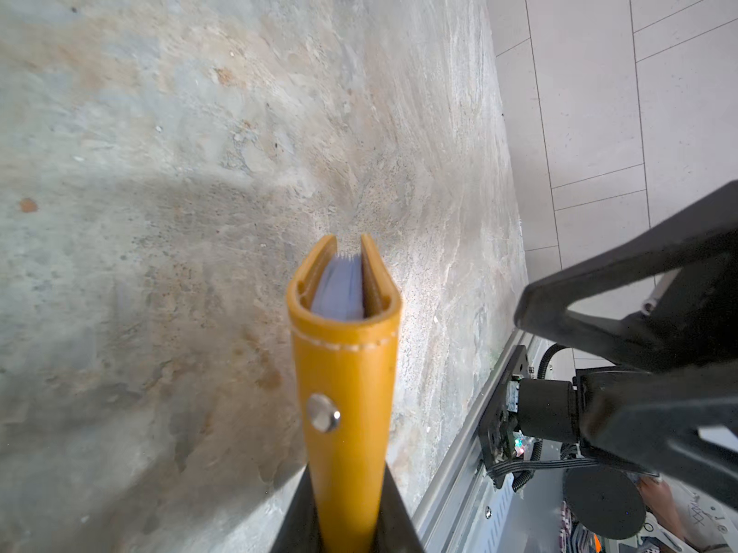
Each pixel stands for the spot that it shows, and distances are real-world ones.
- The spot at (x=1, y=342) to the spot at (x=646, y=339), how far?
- It's about 20.2 cm.
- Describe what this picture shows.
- A yellow item with stitching and a round metal stud is held above a mottled grey surface, with black robot parts, cables and a pale tiled floor off to the right.
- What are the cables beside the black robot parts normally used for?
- They carry electrical power or signals between pieces of equipment.
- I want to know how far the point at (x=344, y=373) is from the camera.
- Looks like 4.9 cm.
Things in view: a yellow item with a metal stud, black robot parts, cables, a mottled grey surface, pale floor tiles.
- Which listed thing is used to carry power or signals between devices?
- Cables
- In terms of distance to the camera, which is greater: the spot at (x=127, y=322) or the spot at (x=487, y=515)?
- The spot at (x=487, y=515) is the more distant one.
